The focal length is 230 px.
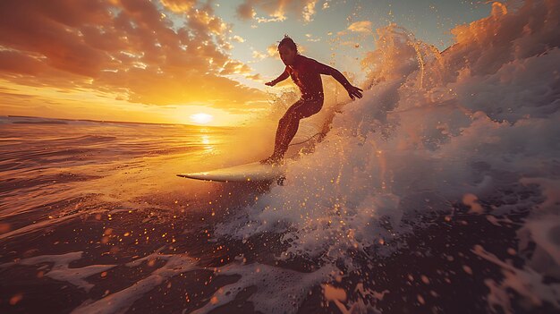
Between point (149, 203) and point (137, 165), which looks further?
point (137, 165)

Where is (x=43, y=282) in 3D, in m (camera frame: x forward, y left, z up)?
(1.83, 1.86, -0.98)

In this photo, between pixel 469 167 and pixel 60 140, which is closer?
pixel 469 167

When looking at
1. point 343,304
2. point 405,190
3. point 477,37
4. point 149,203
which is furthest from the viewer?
point 477,37

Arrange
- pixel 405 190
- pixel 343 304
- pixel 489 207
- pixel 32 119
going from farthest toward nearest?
pixel 32 119
pixel 405 190
pixel 489 207
pixel 343 304

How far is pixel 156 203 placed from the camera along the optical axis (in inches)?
136

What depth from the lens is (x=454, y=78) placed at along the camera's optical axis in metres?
4.06

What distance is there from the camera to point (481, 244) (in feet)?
6.22

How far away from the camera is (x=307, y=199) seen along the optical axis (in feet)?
9.91

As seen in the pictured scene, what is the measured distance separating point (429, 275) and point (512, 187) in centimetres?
166

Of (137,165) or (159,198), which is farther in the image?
(137,165)

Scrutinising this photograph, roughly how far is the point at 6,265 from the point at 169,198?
1.79 meters

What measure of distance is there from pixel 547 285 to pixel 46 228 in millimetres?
4581

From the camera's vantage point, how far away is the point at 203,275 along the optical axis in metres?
1.92

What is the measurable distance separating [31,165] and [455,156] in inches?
352

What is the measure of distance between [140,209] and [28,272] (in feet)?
4.36

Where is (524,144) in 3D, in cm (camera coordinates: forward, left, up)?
(286, -300, 15)

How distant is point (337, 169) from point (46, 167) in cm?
689

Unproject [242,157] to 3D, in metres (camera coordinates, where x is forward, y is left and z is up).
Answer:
(5.86, 0.93, 0.00)

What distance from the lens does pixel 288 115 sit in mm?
4375

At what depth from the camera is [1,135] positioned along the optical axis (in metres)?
13.3

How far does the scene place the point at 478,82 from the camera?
376 cm

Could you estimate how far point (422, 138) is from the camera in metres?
3.75
